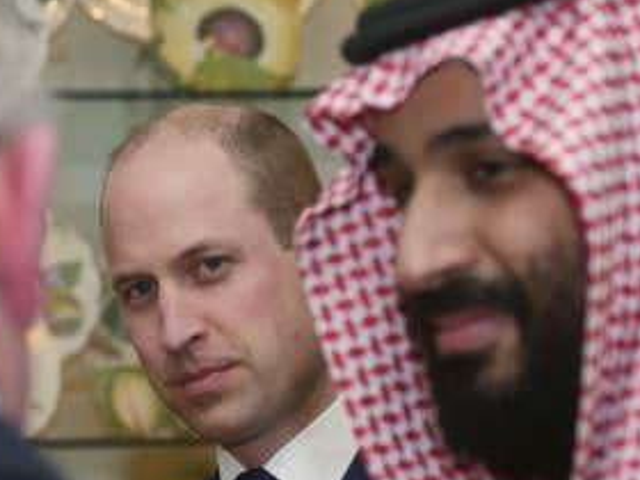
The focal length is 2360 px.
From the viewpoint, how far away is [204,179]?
2.71 metres

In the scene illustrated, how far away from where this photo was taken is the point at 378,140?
1.75 metres

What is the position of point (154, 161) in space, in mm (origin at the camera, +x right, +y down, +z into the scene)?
(-192, -91, 2733)

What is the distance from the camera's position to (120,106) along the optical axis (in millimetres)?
3539

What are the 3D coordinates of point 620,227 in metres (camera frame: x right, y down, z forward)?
(0.20, -0.01, 1.59)

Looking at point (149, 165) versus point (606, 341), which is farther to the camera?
point (149, 165)

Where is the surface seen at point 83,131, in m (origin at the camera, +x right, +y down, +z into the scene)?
(-0.36, -0.16, 3.55)

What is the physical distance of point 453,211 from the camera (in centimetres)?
163

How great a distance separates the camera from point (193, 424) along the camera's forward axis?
8.55 ft

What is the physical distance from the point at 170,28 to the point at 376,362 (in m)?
1.72

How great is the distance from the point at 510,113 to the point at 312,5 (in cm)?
199

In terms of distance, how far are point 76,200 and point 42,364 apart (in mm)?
251

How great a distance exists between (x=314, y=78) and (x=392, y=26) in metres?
1.92

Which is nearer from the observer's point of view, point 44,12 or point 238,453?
point 238,453

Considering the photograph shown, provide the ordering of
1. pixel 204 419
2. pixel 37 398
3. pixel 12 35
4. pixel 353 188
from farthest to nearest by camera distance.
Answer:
1. pixel 37 398
2. pixel 204 419
3. pixel 353 188
4. pixel 12 35

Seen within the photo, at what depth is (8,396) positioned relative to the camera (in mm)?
979

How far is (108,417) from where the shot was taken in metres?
3.47

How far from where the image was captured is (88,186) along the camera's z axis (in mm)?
3520

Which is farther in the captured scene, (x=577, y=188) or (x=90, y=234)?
(x=90, y=234)

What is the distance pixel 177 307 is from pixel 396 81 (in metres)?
0.98

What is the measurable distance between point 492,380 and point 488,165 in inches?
5.9

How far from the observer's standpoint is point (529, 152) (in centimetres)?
158

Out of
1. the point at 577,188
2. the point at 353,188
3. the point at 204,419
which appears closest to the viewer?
the point at 577,188
